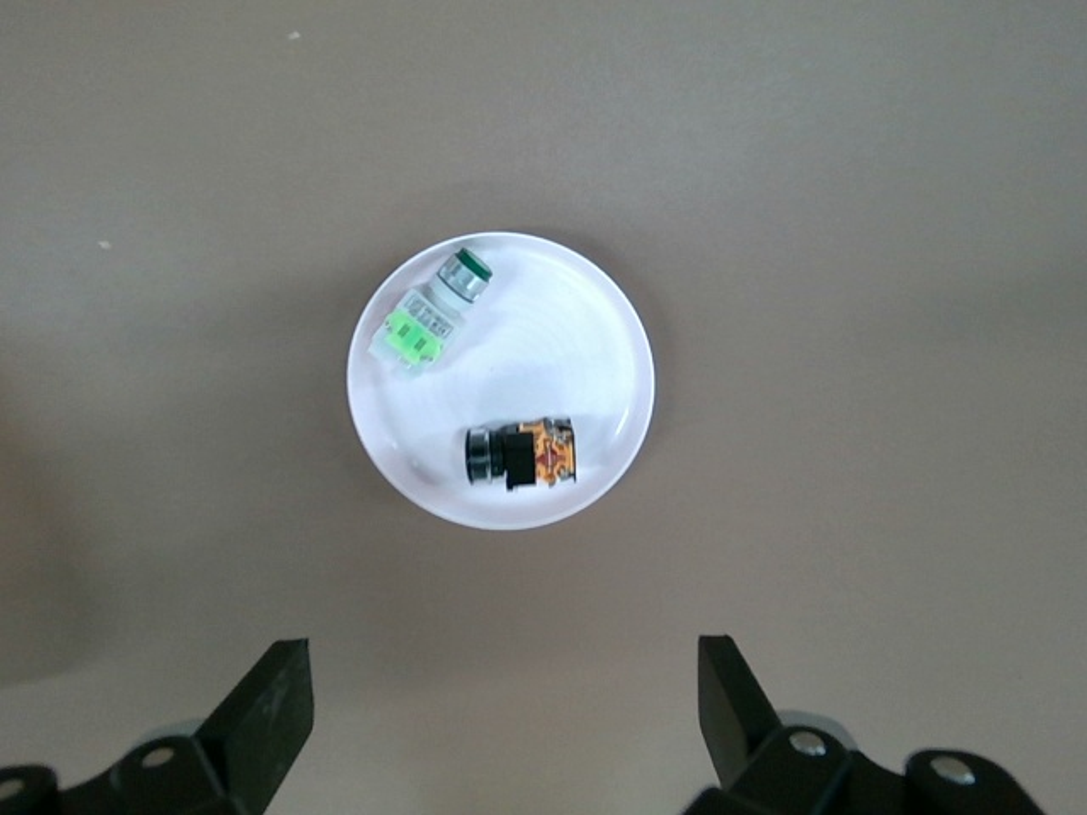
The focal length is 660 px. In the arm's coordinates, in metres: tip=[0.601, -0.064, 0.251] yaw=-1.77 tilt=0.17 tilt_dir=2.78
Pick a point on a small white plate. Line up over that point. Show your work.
Small white plate: pixel (552, 343)
Spot straight below the gripper: (537, 388)
Offset right in the picture ~ 0.010 m
Offset up in the picture ~ 0.027 m
Picture right, in the arm's axes = (cos(yaw), sin(yaw)) = (cos(-1.77), sin(-1.77)) = (-0.198, -0.980)
Picture up, in the arm's axes = (-sin(yaw), cos(yaw)) = (0.980, -0.198)
Move = offset right * picture right + offset up * picture up = 0.010 * (-0.198, -0.980) + 0.027 * (0.980, -0.198) = (0.024, -0.015) m
Goal = tip + move = (0.601, -0.064) + (0.024, -0.015) = (0.625, -0.079) m
Distance to move = sqrt(0.024**2 + (-0.015)**2) = 0.028 m
Lined up before moving (within 0.02 m)? 0.028 >= 0.02, so no
